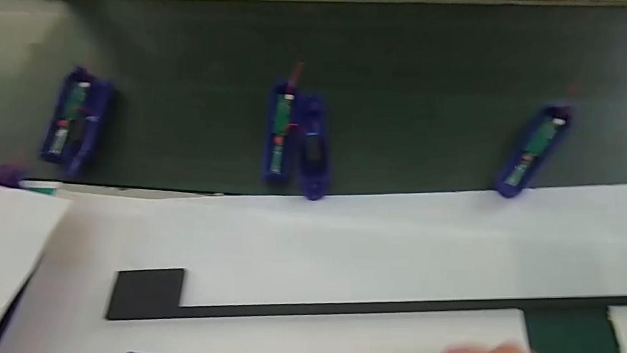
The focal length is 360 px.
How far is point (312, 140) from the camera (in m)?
0.456
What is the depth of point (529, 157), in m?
0.446
